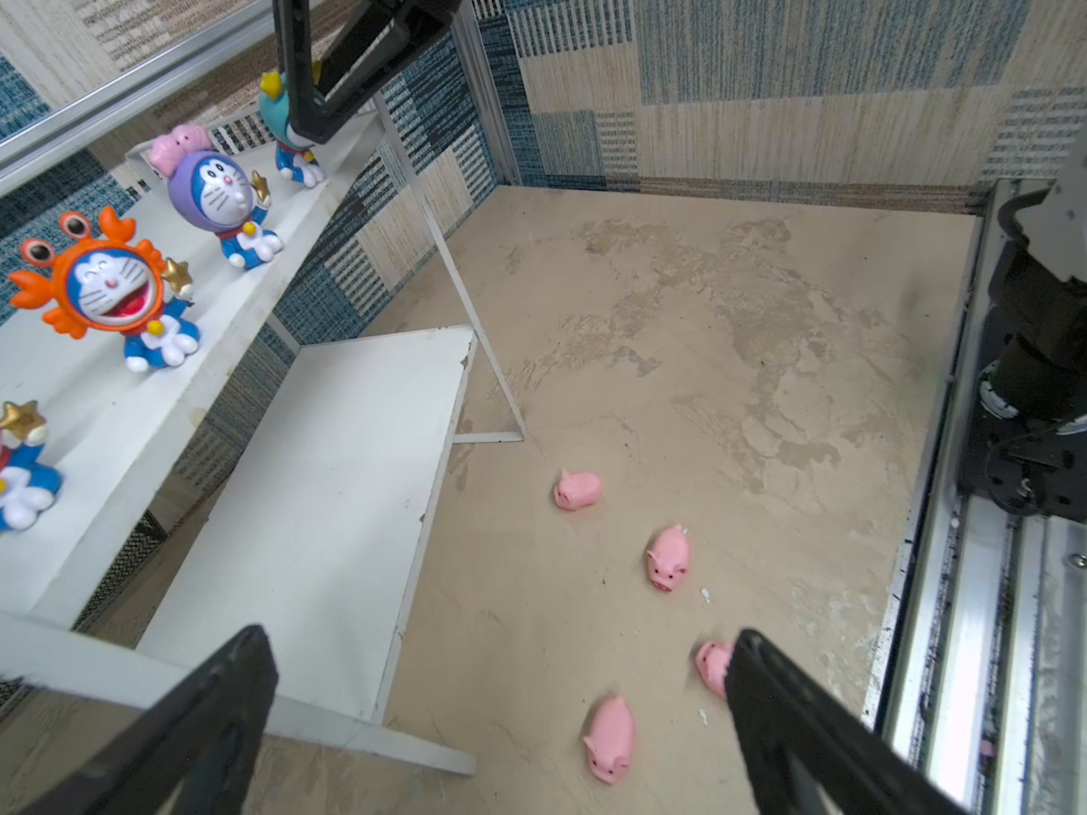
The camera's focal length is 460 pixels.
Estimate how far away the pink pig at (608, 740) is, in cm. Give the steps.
Real size ≈ 3.5 cm
Opposite edges: (583, 740), (634, 740)
Size in the image = 634 − 583 = 51 px
Distance from the camera = focal length × real size ÷ size in the image = 460 × 3.5 ÷ 51 = 31.6 cm
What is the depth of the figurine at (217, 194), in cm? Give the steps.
Real size ≈ 2.8 cm
Opposite edges: (190, 223), (242, 170)
Size in the image = √((242 − 190)² + (223 − 170)²) = 74 px
Distance from the camera = focal length × real size ÷ size in the image = 460 × 2.8 ÷ 74 = 17.4 cm
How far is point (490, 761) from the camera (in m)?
0.351
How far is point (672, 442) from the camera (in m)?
0.463
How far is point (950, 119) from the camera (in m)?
0.520
